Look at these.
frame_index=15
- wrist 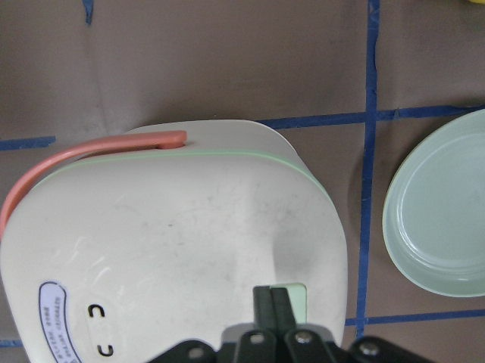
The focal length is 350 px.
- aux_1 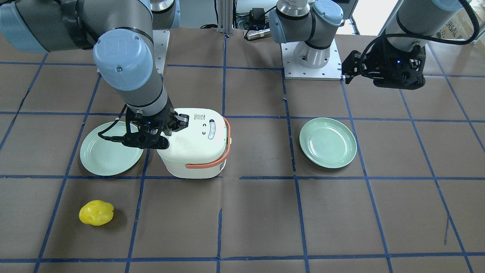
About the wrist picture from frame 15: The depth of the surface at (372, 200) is 35.9 centimeters.
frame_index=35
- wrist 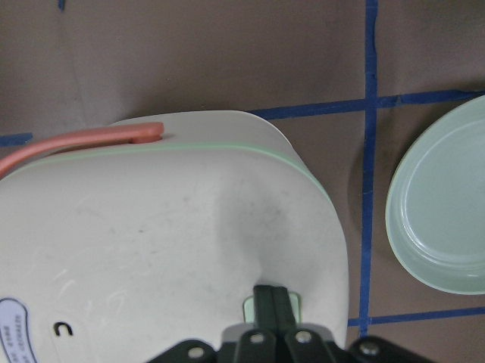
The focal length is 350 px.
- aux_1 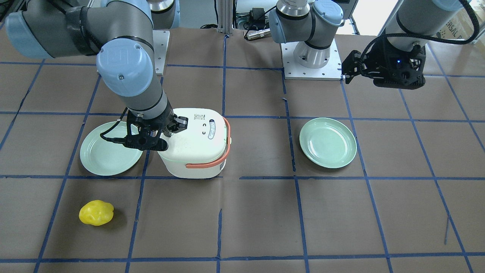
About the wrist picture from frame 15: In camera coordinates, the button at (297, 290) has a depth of 17.6 centimeters.
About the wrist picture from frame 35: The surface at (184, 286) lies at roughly 15.2 centimeters from the camera.
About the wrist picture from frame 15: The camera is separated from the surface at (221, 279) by 17.5 centimeters.
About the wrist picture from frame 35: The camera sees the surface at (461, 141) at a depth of 31.2 centimeters.
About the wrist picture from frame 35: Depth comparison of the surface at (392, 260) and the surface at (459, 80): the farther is the surface at (392, 260).
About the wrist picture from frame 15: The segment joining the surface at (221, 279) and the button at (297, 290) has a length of 3.9 centimeters.
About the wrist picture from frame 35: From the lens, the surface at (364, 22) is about 28.4 centimeters away.
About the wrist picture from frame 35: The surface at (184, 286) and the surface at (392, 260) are 27.9 centimeters apart.
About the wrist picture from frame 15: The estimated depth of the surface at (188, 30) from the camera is 30.6 centimeters.
